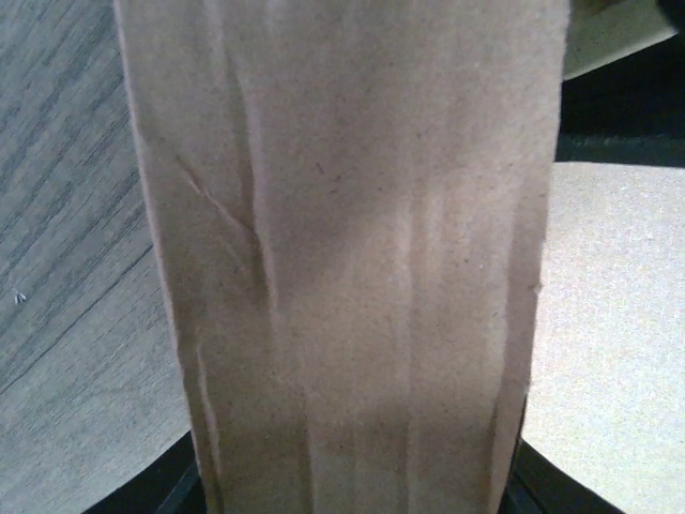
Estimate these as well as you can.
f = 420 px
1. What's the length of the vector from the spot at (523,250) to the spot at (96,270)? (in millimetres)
155
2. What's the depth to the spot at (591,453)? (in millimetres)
153
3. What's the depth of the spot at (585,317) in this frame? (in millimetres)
142
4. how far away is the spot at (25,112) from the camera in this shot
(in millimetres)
144
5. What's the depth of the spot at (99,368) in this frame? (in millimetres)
166
